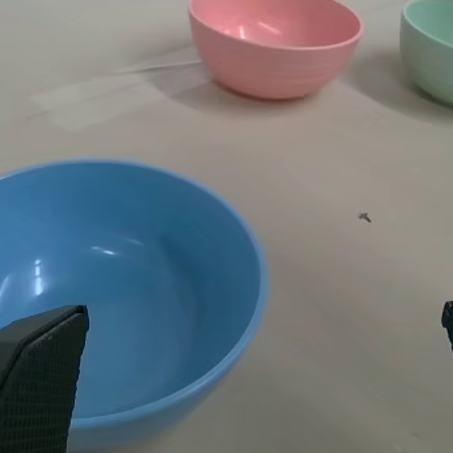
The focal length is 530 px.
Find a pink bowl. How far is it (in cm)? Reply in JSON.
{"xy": [267, 29], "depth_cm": 45.6}
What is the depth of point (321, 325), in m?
0.237
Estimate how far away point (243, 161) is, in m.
0.333
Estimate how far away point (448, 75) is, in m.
0.391
